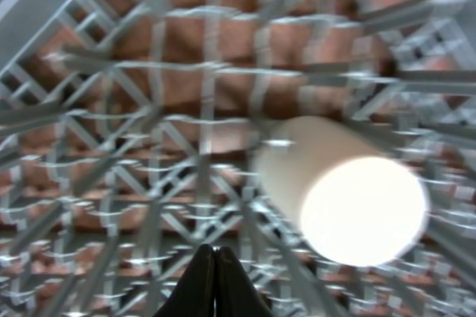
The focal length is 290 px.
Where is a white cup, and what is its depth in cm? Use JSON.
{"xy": [350, 196], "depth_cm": 13.5}
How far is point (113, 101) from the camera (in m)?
0.225
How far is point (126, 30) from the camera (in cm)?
21.2
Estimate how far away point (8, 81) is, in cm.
21.4
